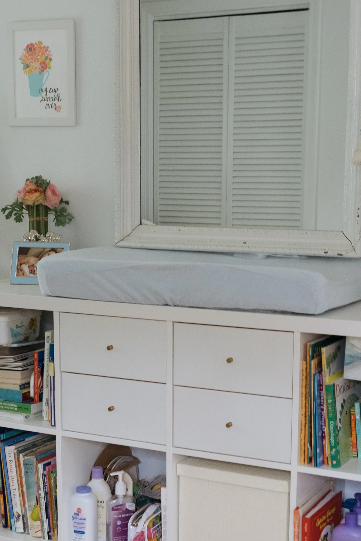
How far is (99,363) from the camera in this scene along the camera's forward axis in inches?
76.1

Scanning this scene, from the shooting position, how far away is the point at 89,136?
7.68 feet

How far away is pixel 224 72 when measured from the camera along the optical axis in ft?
6.75

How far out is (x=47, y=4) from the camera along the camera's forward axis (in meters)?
2.37

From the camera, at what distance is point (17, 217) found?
2339 millimetres

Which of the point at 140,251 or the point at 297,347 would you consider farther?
the point at 140,251

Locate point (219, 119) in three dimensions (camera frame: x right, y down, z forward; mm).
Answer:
(105, -402, 2073)

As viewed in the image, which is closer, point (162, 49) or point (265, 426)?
point (265, 426)

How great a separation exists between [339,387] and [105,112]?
3.57 ft

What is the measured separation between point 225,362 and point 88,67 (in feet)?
3.45

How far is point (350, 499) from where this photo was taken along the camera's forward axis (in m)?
1.95

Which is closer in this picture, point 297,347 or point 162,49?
point 297,347

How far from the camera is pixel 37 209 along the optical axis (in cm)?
229

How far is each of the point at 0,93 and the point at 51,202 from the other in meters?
0.46

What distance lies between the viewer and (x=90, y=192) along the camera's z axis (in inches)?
92.7

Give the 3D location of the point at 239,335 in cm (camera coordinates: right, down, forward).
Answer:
(13, 15, 174)

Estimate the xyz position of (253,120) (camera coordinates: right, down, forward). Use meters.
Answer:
(0.19, -0.39, 2.03)

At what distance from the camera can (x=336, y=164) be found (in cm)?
193

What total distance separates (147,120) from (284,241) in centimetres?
53

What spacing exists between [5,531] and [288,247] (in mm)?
1114

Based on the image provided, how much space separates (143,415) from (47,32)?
1.21 m
